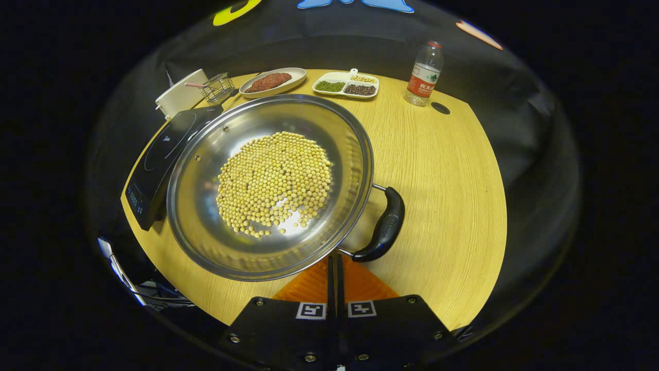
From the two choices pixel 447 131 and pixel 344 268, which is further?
pixel 447 131

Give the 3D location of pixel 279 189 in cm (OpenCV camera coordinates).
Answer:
(-6.5, 0.0, 20.5)

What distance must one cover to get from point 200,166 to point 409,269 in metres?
0.348

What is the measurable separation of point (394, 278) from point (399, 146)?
233 mm

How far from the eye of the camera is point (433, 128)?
0.284 m

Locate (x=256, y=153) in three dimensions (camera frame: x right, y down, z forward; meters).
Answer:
(-0.114, -0.062, 0.230)

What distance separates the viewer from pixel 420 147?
0.847 ft

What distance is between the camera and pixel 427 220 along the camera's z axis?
0.197m

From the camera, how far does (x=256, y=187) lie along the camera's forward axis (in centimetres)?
20.6

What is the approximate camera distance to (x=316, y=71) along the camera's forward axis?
428mm

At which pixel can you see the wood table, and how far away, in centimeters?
(443,175), 22.9 centimeters

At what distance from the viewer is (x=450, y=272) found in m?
0.158

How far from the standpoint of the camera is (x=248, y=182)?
210mm

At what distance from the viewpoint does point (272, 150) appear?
0.232 meters

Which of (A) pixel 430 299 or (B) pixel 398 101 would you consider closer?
(A) pixel 430 299

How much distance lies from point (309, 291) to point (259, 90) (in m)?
0.496

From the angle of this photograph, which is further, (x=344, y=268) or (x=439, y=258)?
(x=439, y=258)

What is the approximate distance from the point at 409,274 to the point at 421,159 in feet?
0.666
